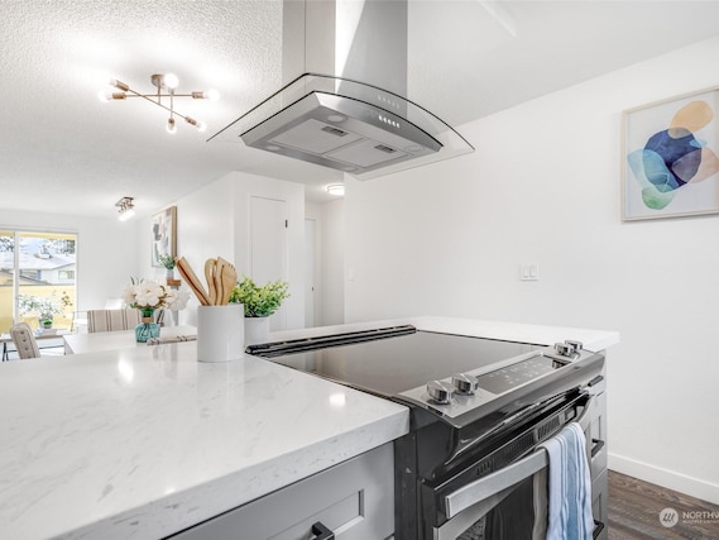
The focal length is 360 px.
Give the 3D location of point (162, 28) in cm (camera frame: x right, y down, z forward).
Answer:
(-93, -114, 169)

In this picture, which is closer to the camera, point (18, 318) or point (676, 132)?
point (676, 132)

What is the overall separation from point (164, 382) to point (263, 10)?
161cm

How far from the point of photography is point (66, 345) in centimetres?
250

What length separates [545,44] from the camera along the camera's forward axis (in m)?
1.88

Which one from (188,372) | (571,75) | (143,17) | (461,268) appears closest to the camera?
(188,372)

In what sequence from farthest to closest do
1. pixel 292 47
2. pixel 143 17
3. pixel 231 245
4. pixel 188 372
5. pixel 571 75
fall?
pixel 231 245, pixel 571 75, pixel 143 17, pixel 292 47, pixel 188 372

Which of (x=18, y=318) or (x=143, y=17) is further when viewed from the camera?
(x=18, y=318)

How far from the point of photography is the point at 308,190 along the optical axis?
499 cm

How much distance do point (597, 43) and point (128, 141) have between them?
11.0 feet

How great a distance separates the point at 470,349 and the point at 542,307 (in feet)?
4.64

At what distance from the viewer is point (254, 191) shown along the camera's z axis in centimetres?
420

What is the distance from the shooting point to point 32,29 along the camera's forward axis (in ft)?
5.47

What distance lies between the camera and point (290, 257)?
4612mm

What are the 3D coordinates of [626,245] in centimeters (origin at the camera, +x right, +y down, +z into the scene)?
(147, -13, 205)

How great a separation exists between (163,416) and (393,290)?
2774 millimetres

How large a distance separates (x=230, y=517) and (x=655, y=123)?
252 cm

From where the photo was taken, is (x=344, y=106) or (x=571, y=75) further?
(x=571, y=75)

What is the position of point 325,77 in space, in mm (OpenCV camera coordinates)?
(-93, -516, 975)

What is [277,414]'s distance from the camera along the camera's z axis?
589 millimetres

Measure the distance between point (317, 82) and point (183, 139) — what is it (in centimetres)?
254

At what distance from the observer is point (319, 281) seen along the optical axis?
5.82 meters

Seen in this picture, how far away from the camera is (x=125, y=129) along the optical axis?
280 cm
